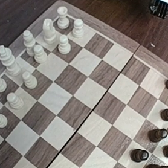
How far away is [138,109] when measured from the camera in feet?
0.785

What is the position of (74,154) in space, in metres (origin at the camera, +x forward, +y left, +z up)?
(0.217, 0.010, -0.078)

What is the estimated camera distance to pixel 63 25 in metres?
0.271

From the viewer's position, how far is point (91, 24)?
0.282 meters

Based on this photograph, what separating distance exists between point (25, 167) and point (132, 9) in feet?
0.954

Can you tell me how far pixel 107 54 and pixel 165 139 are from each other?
0.131 meters

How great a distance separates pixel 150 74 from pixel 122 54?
4.4cm

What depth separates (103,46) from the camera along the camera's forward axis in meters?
0.269

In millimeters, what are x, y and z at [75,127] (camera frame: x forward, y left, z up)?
(228, 9, -50)

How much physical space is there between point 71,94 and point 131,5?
19.9 cm

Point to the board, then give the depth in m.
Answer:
[72, 107], 0.237 m

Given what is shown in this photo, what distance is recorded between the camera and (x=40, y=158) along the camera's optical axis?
214mm

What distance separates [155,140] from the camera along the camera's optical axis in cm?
22.0

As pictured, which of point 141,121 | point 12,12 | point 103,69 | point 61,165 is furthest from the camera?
point 12,12

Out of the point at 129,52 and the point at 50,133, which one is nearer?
the point at 50,133

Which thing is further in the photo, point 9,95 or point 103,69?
point 103,69

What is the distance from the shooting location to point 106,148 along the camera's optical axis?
0.726 feet

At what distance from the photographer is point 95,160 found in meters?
0.216
